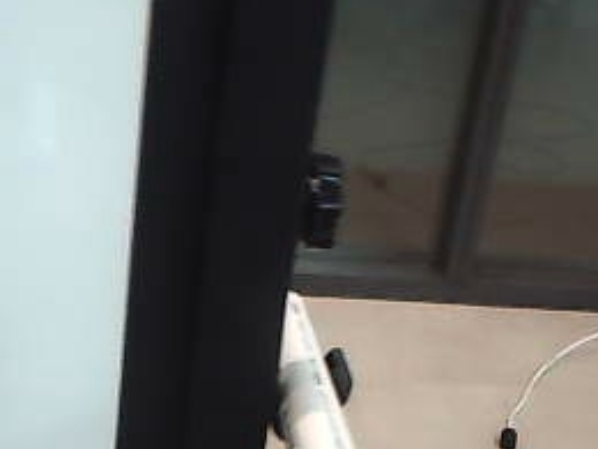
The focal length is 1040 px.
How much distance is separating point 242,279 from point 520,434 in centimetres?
160.2

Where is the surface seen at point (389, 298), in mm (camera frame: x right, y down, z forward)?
(183, 149, 2113)

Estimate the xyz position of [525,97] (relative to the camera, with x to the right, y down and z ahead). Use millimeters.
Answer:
(423, -236, 1989)

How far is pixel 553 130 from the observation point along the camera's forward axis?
2026 mm

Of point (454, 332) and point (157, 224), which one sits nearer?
point (157, 224)

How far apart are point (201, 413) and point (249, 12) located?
0.313 ft

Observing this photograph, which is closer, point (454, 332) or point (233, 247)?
point (233, 247)

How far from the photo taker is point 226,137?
8.53 inches

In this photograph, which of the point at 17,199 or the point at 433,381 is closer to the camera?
the point at 17,199

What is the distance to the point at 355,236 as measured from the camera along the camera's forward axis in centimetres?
208.6

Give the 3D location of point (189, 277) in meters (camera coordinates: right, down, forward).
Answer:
(-0.025, 0.012, 0.234)

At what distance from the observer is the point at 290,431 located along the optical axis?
0.235 m

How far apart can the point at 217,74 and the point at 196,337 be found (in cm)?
6.1

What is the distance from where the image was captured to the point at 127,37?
0.220 metres

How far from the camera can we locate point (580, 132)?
2035mm

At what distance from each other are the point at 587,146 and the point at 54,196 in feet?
6.307

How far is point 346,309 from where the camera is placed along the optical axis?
206.4cm

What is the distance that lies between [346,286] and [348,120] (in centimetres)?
33.9

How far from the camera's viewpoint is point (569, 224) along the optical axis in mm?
2123

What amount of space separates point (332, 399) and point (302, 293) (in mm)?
1852

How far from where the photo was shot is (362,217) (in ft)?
6.793
